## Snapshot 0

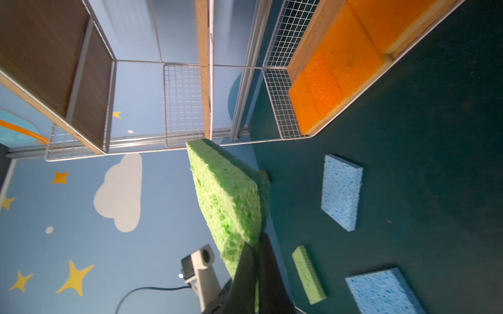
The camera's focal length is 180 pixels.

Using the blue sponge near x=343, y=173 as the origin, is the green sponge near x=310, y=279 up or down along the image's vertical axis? down
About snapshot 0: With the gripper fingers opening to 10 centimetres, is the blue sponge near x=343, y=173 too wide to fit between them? no
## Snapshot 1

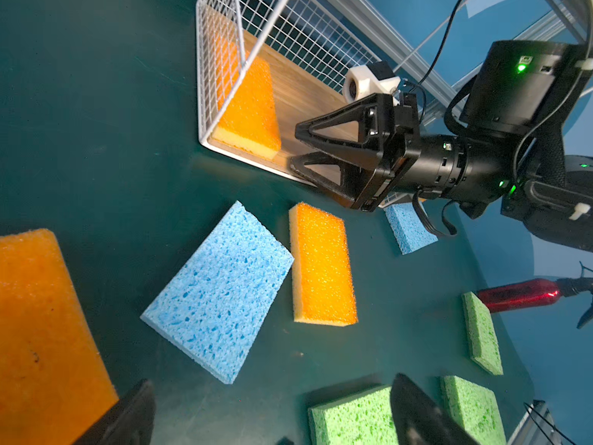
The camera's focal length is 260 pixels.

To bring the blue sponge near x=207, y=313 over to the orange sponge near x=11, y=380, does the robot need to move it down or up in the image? down
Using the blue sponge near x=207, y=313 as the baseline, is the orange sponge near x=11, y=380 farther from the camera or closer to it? closer
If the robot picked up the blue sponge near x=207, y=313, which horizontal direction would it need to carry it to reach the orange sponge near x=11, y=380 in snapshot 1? left
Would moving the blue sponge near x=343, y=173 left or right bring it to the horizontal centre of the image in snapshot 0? left
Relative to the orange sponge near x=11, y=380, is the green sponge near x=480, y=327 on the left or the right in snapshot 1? right
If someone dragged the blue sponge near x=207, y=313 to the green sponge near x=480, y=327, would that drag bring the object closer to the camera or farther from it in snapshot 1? farther
